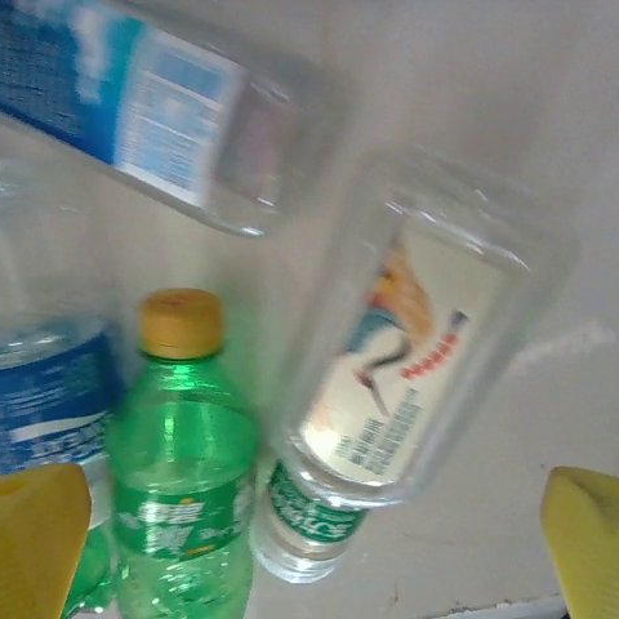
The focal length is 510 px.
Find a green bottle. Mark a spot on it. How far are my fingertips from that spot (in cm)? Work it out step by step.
Where the fingertips would meet: pixel (316, 490), depth ≈ 9.4 cm
Green bottle: pixel (181, 435), depth ≈ 17.7 cm
Ahead = object depth - fingertip depth = 17.7 - 9.4 = 8.3 cm
Right of the fingertips ≈ -4.6 cm
Down from the fingertips ≈ 1.0 cm
Total distance = sqrt(ahead^2 + right^2 + down^2) = sqrt(8.3^2 + (-4.6)^2 + 1.0^2) = 9.5 cm
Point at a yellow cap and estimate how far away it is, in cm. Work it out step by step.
Location: (181, 321)
Edge pixels: (139, 324), (222, 324)
Span in the image = 222 - 139 = 83 px
Actual span ≈ 2.8 cm
Distance = focal length * actual span / span in the image = 510 * 2.8 / 83 = 17.2 cm
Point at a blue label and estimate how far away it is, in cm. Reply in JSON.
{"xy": [38, 413], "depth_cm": 18.8}
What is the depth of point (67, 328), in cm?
20.4
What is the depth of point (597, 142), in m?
0.148
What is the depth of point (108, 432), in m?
0.187
